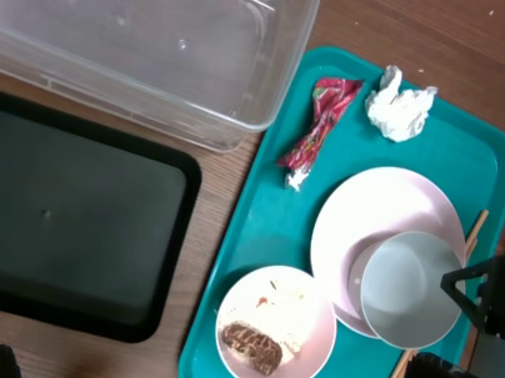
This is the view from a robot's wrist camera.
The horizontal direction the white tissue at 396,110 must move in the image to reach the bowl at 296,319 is left.
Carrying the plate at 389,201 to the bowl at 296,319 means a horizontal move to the left in the frame.
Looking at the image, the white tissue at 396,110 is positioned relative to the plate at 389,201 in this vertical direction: up.
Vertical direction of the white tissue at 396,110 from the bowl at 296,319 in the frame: up
